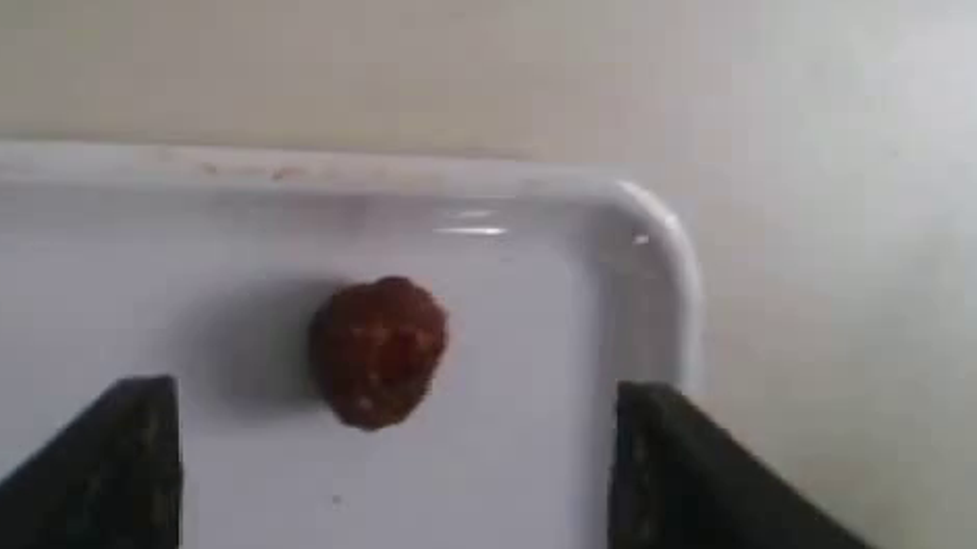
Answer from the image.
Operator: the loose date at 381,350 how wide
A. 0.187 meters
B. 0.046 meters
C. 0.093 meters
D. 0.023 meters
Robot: D. 0.023 meters
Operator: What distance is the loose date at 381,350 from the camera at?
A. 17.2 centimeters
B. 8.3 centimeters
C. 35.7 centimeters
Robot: A. 17.2 centimeters
